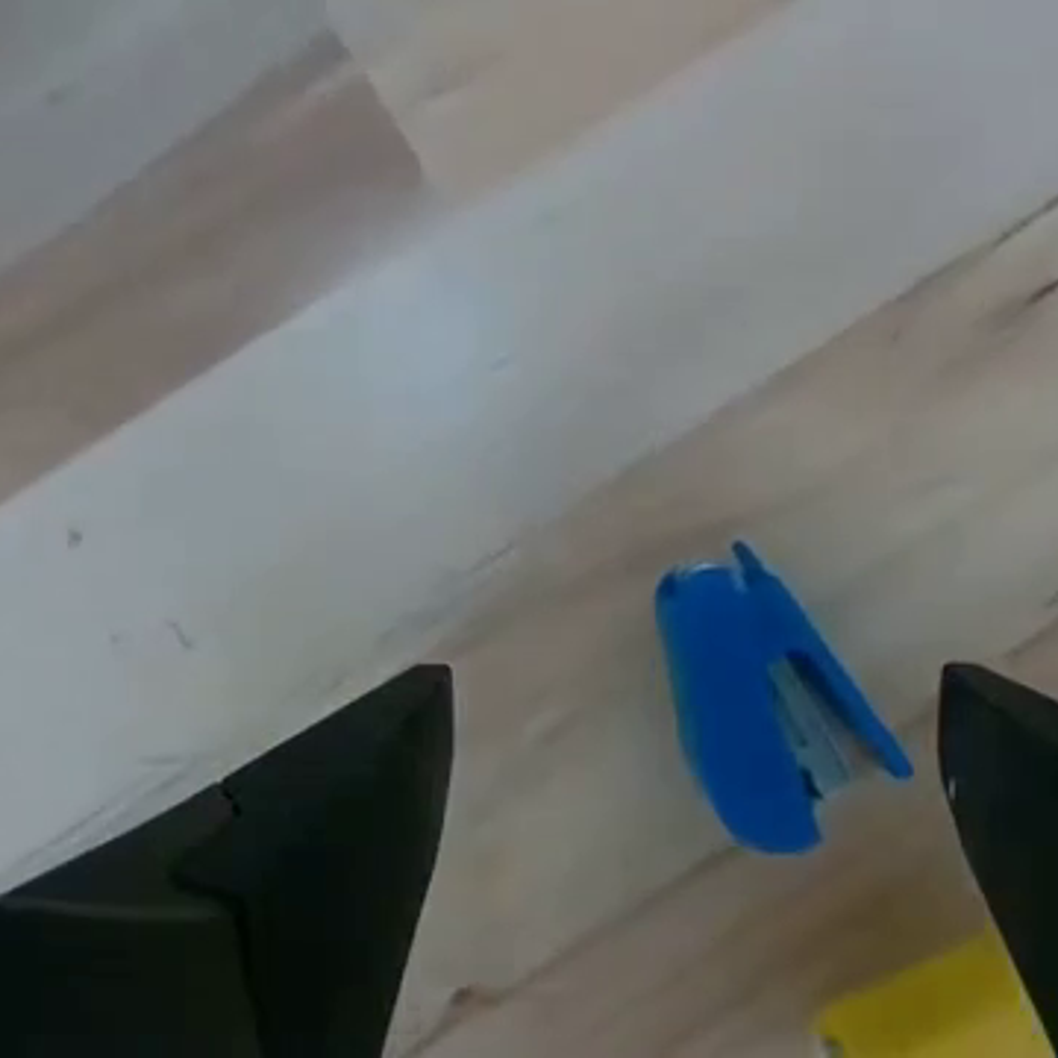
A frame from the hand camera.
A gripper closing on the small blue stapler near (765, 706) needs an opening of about 2.3 cm.
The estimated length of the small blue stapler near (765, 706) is 3.8 cm.
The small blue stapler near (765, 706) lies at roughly 12.4 cm from the camera.
